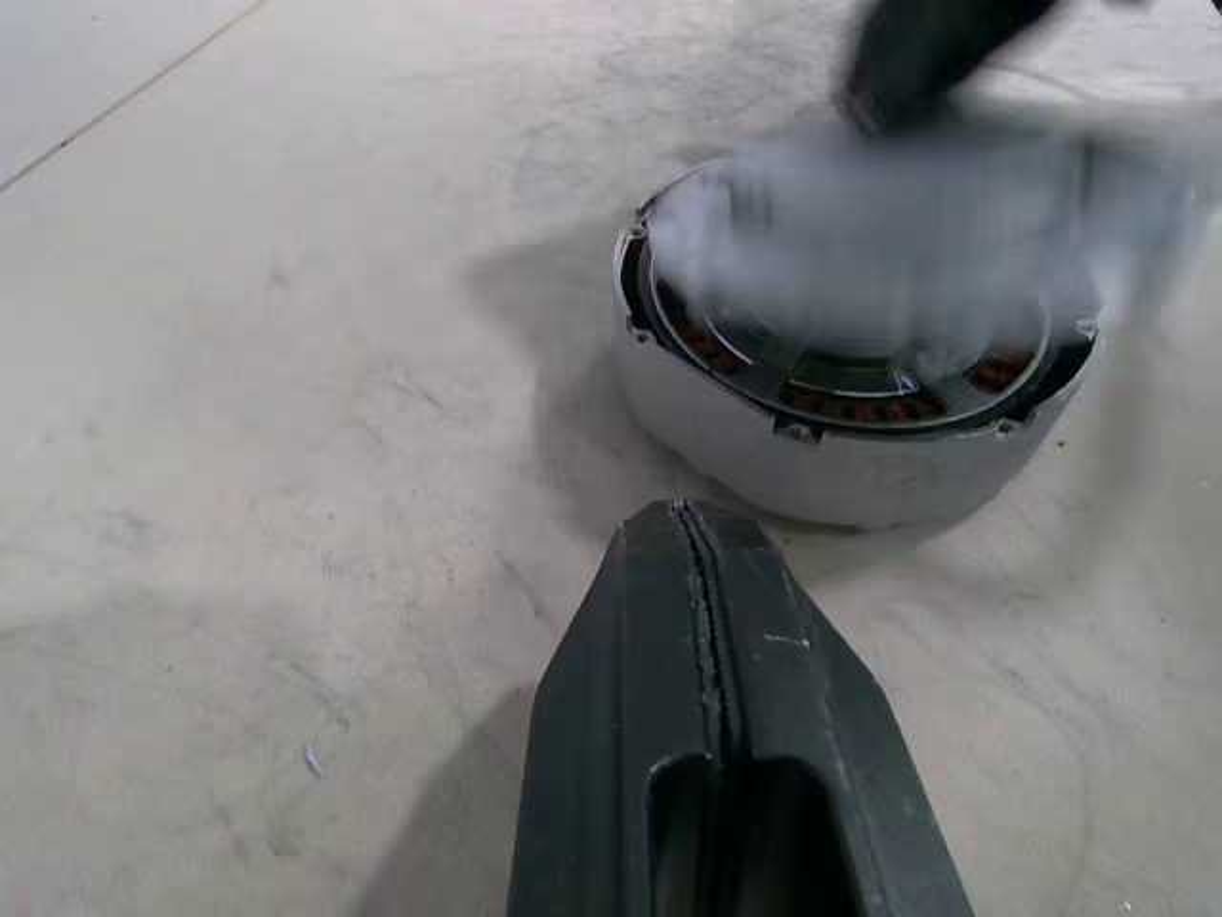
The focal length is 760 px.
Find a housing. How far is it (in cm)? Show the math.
Position in the image: (841, 469)
Edges: (618, 295), (1035, 449)
Apparent size = sqrt((1035 - 618)^2 + (449 - 295)^2) = 445 px
Physical size: about 7.2 cm
Distance = focal length * physical size / apparent size = 760 * 7.2 / 445 = 12.3 cm
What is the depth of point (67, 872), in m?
0.10
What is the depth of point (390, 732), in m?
0.11
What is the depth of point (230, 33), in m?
0.27
